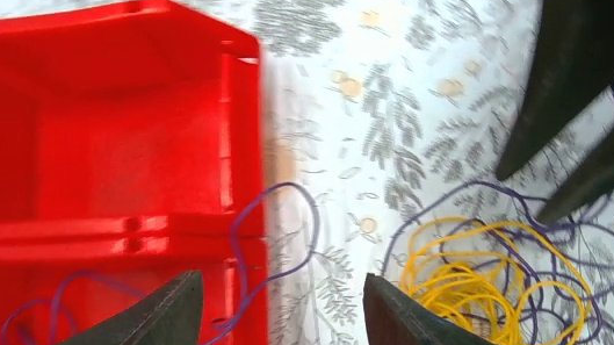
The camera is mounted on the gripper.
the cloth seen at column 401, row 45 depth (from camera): 11.4 inches.
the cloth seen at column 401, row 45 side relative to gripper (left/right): Right.
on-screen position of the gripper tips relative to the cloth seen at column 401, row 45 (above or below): Below.
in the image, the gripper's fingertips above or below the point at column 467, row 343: Above.
